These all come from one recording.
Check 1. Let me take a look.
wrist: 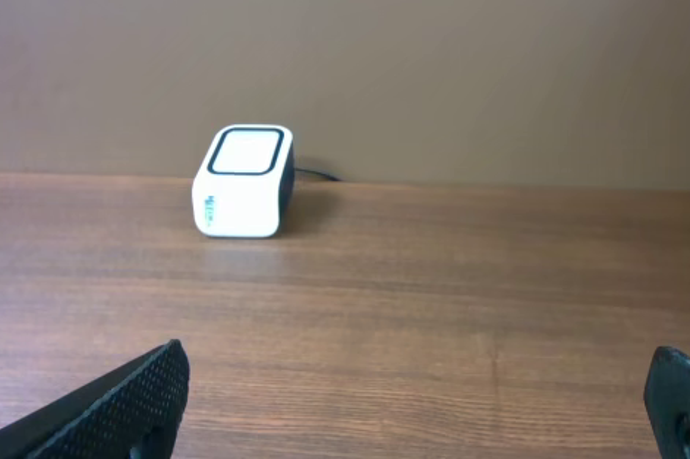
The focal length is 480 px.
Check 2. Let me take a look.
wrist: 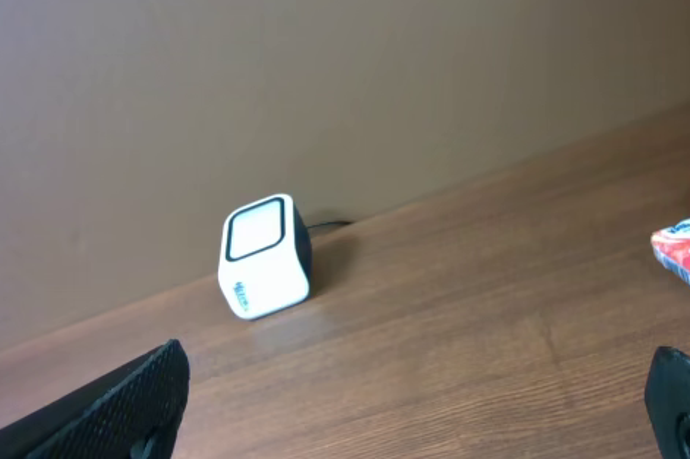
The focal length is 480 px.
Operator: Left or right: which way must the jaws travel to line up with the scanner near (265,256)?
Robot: Left
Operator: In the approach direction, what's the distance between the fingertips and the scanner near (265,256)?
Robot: Approximately 35.7cm
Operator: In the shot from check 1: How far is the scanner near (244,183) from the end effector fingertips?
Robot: Approximately 43.1cm
